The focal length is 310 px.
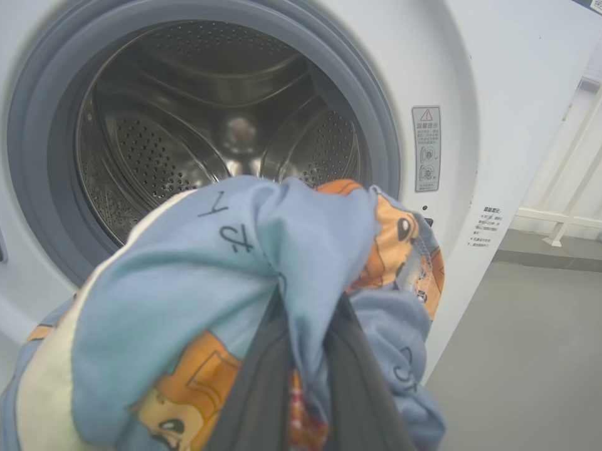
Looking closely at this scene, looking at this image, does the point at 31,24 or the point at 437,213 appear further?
the point at 437,213

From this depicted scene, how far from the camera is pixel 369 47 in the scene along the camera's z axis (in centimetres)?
21.7

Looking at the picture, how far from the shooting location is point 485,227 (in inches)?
11.73

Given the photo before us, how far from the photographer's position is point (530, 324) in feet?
2.924

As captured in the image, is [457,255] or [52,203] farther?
[457,255]

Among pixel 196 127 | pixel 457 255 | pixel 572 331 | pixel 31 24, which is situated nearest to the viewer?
pixel 31 24

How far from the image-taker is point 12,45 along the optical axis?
0.612 ft

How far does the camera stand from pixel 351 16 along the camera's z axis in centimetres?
20.5

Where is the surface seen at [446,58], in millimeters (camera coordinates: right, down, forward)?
(110, -126, 223)

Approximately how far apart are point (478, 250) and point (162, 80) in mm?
484

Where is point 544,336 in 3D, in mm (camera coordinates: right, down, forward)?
(706, 325, 856)

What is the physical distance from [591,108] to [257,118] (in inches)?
47.38

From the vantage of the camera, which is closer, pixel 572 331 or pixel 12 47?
pixel 12 47

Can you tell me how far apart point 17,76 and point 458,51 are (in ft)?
0.985

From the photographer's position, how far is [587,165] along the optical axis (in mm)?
1101

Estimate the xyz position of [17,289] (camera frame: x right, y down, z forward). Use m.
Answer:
(-0.247, 0.056, 0.273)

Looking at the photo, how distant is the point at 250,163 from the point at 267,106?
104mm

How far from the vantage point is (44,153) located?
22.2 centimetres

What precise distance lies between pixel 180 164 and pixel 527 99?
47.8 cm

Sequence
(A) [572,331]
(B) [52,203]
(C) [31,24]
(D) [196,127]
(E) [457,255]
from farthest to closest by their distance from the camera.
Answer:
1. (A) [572,331]
2. (D) [196,127]
3. (E) [457,255]
4. (B) [52,203]
5. (C) [31,24]

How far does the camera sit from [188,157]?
0.524 m

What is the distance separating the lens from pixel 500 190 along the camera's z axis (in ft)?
0.914

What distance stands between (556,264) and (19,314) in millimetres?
1602
